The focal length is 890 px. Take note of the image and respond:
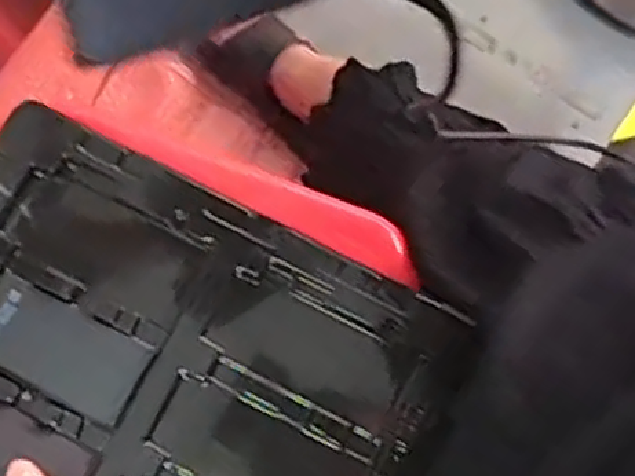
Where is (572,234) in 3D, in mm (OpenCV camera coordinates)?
(134, -2, 494)

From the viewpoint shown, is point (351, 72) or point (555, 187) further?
point (351, 72)

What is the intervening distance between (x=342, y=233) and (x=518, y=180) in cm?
10.8

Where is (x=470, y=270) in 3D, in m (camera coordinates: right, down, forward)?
(0.083, 0.018, 0.505)

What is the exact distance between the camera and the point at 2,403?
16.87 inches

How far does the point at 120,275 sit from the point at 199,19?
26.2 centimetres

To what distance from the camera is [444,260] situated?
1.734ft

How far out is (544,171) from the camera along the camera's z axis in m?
0.541

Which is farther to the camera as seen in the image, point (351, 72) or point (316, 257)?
point (351, 72)

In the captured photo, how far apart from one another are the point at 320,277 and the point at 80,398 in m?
0.136

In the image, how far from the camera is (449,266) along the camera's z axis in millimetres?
522

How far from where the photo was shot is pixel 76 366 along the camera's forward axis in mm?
440

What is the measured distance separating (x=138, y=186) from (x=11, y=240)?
0.071 meters

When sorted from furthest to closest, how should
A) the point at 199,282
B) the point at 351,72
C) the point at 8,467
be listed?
the point at 351,72, the point at 199,282, the point at 8,467

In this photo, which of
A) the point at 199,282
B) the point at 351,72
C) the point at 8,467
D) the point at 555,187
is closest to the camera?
the point at 8,467

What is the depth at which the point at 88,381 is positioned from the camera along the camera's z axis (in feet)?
1.440

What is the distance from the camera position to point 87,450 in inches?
17.00

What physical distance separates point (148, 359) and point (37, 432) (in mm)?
65

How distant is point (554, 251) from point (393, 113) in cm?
32.0

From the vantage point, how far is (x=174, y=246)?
1.505 ft

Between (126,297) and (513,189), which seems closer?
(126,297)

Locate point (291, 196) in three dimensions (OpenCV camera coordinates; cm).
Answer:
(-1.7, -2.6, 56.1)

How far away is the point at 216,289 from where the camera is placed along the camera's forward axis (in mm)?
458
